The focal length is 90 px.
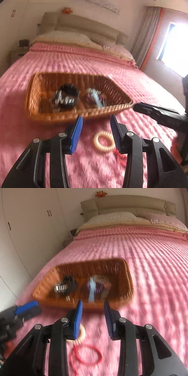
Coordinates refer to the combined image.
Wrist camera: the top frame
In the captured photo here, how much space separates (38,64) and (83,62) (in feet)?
1.142

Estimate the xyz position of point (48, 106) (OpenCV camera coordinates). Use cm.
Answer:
(-12.2, 3.2, 21.5)

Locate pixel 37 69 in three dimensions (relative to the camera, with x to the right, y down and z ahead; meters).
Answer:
(-0.286, -0.125, 0.370)

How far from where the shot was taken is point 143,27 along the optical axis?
5.239 ft

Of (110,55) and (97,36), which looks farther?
(97,36)

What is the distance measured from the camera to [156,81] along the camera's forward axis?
1.669 meters

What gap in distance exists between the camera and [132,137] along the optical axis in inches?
2.68

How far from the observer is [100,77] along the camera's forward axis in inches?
13.90

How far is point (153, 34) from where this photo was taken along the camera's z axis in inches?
56.03

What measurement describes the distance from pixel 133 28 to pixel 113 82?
7.904 feet

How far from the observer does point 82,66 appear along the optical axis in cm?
56.6

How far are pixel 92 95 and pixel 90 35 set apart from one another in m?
1.608

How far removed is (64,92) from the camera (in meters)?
0.227

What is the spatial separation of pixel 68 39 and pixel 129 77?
33.75 inches

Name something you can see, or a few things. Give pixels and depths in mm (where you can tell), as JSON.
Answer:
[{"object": "cream bead bracelet", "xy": [104, 140]}, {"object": "light blue hair clip", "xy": [97, 100], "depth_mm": 265}, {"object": "black-and-silver watch", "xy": [67, 96], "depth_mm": 218}, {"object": "wicker basket", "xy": [67, 116], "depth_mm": 146}]

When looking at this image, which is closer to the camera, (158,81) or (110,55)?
(110,55)

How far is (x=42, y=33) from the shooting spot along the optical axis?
1082 millimetres

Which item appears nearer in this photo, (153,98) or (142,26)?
(153,98)
